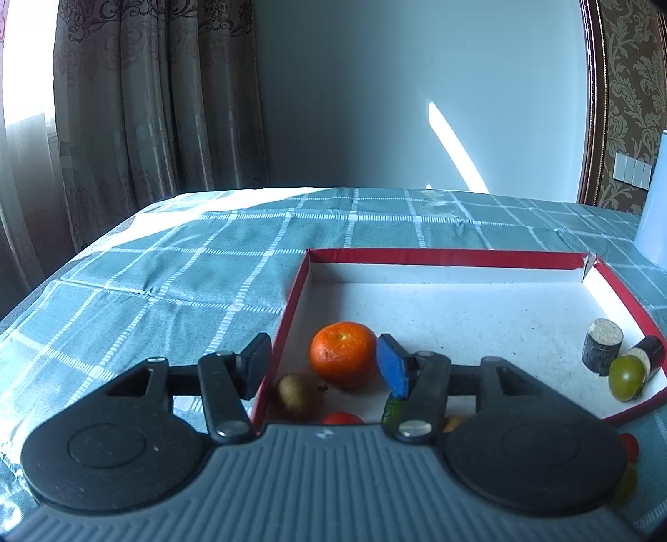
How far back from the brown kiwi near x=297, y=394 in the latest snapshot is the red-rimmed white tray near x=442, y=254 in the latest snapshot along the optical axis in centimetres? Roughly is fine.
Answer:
12
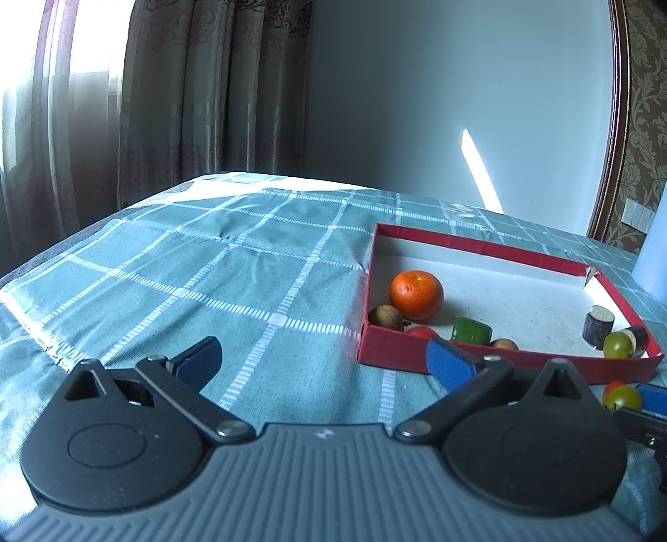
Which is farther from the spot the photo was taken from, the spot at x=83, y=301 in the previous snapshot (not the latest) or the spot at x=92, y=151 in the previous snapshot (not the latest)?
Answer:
spot at x=92, y=151 in the previous snapshot (not the latest)
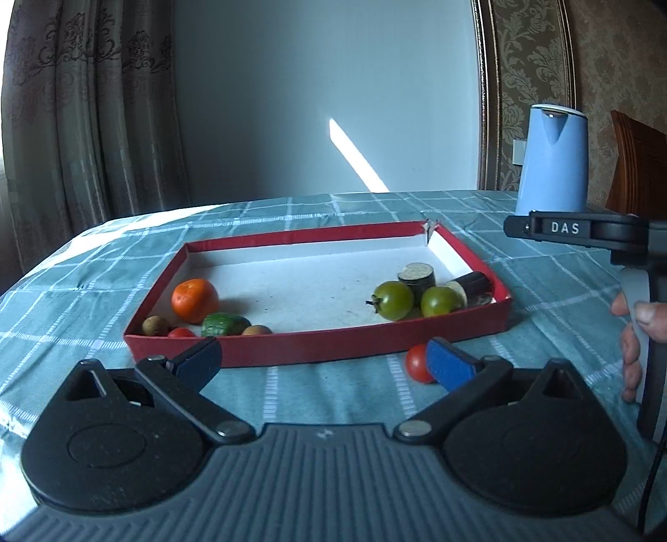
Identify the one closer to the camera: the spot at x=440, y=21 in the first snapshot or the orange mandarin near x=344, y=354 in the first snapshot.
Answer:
orange mandarin near x=344, y=354 in the first snapshot
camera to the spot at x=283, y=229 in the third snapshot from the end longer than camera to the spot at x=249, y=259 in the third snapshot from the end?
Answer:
Yes.
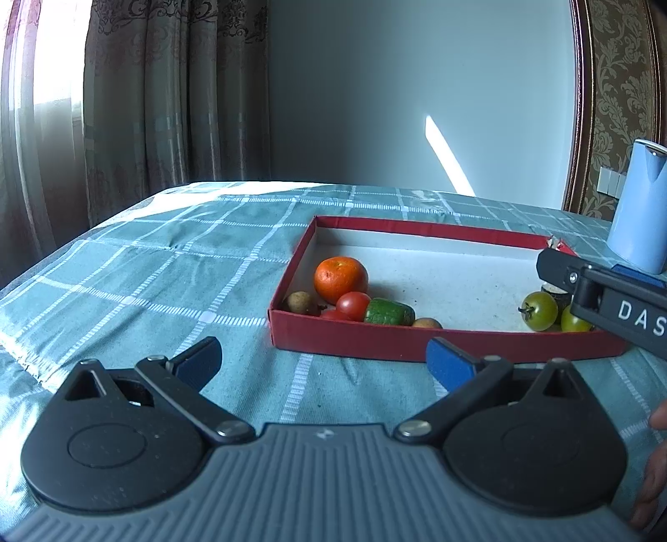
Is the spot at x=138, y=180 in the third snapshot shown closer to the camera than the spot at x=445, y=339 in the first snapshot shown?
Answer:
No.
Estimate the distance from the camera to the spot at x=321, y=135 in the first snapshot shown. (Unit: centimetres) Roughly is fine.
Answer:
111
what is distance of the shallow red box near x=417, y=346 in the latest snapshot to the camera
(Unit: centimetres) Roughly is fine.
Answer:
19
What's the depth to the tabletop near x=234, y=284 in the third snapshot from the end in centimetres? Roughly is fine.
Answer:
27
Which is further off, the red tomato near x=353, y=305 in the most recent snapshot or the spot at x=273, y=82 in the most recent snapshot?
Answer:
spot at x=273, y=82 in the most recent snapshot
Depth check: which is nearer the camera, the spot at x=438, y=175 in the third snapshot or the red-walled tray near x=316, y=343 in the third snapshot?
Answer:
red-walled tray near x=316, y=343 in the third snapshot
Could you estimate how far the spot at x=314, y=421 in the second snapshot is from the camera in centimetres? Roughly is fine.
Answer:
15
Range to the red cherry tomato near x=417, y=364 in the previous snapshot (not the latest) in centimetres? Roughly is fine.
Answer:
19
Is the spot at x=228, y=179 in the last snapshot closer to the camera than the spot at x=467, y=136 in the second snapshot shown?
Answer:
No.
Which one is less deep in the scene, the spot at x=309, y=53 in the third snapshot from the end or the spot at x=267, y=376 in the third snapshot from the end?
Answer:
spot at x=267, y=376 in the third snapshot from the end
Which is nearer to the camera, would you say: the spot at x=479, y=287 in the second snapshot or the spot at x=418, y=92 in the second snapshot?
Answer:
spot at x=479, y=287 in the second snapshot
